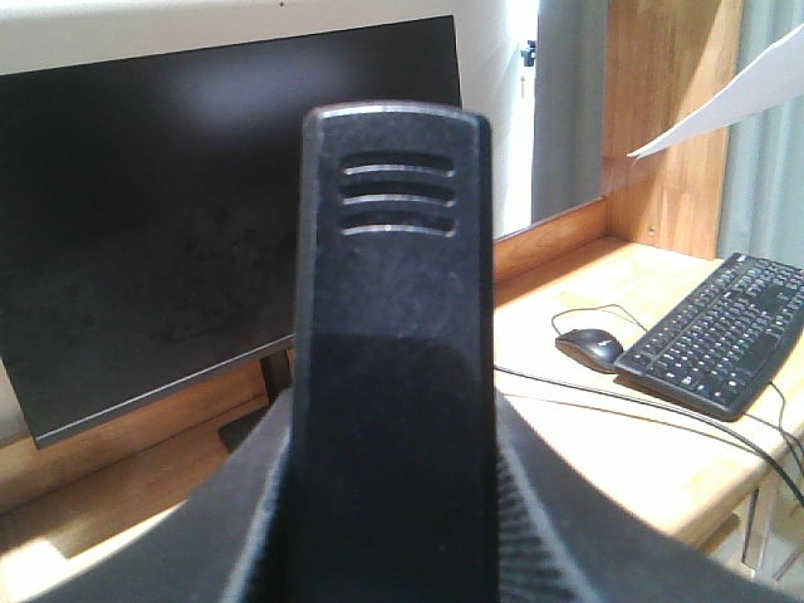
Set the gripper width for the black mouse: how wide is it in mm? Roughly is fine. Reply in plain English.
Side to side, the width of the black mouse is about 55 mm.
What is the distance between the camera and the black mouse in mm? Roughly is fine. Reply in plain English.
The distance between the lens and the black mouse is 855 mm.
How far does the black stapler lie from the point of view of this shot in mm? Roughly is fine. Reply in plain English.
The camera is separated from the black stapler by 89 mm.
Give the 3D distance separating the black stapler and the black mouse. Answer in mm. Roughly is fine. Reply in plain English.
Between the black stapler and the black mouse, the distance is 821 mm.
